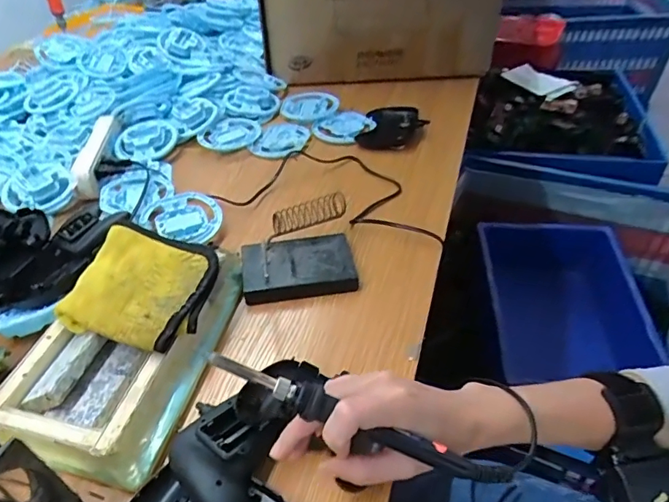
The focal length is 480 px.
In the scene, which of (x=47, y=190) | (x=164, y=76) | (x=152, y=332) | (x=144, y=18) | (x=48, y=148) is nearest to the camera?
(x=152, y=332)

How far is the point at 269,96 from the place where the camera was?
93.2 centimetres

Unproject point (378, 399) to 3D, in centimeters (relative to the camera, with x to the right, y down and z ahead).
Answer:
(2.6, 8.9, 28.4)

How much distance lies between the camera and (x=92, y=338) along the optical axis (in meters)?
0.430

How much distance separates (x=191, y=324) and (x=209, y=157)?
435 mm

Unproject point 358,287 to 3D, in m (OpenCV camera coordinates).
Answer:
(0.026, 0.042, 0.548)

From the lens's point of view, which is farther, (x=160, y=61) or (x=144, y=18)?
(x=144, y=18)

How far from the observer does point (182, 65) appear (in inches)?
39.07

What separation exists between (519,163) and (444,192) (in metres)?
0.813

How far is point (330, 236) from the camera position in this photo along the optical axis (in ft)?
1.962

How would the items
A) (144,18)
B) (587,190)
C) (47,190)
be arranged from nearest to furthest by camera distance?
1. (47,190)
2. (144,18)
3. (587,190)

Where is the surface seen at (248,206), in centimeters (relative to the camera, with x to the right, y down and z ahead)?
(-12.5, -6.3, 69.2)

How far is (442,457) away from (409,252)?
0.325 m

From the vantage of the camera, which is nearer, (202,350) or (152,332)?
(152,332)

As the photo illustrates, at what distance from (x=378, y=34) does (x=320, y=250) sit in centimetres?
57.8

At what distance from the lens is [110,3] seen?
1.474m

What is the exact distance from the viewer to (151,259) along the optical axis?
1.665 feet

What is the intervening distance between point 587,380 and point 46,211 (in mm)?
688

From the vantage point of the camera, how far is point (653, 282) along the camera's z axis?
1414mm

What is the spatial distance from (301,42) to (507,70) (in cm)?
105.6

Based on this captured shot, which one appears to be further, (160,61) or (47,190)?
(160,61)

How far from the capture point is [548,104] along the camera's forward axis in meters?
1.708

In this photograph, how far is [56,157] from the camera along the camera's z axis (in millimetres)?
767
